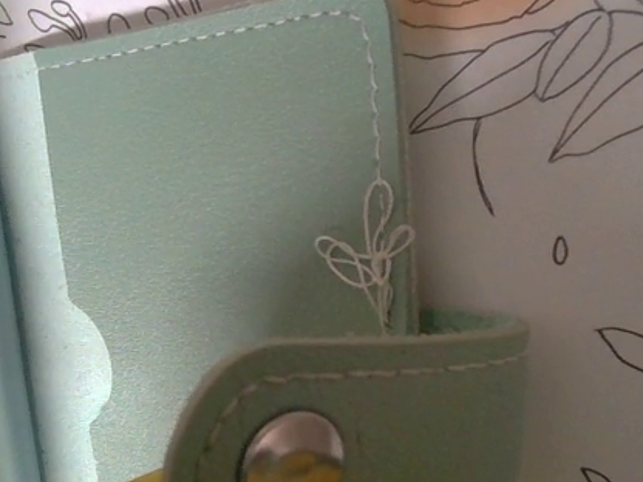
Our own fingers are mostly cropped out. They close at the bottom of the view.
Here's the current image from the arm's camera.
Relative to the jaws and in their own frame, the snap strap located at (354, 454) is 7 millimetres right, 32 millimetres up and 29 millimetres back.
